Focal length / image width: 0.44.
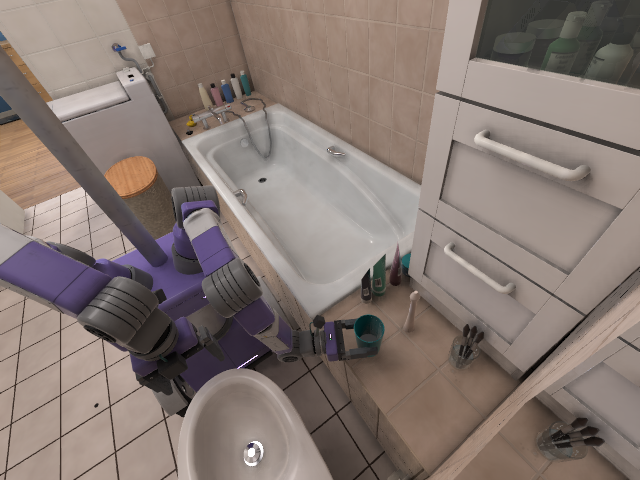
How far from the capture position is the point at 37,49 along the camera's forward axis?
1.734m

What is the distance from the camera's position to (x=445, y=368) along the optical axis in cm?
82.7

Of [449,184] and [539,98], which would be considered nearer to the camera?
[539,98]

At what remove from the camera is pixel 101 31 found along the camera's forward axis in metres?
1.839

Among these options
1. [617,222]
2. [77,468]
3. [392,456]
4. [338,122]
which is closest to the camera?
[617,222]

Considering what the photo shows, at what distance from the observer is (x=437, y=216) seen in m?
0.699

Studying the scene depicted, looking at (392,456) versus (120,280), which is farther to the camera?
(392,456)

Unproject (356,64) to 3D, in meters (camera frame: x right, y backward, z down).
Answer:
(0.168, -1.341, -0.806)

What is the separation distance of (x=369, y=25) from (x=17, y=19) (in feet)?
6.497

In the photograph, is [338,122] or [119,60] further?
[119,60]

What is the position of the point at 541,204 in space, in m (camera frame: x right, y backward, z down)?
(0.367, -0.484, -0.059)

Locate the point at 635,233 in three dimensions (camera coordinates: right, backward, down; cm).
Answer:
(42.2, -39.1, -0.9)

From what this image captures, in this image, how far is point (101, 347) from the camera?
155.3cm

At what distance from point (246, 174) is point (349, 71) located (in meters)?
1.177

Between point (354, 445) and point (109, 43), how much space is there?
2.659m

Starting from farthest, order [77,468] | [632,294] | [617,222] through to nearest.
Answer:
[77,468] > [617,222] > [632,294]

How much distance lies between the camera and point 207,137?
79.70 inches

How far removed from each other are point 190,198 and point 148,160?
139.9cm

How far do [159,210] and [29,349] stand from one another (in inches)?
39.76

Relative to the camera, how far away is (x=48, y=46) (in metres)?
1.751

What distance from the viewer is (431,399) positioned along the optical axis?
2.556ft

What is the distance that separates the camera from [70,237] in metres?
2.238

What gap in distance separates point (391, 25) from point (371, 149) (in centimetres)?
56.8
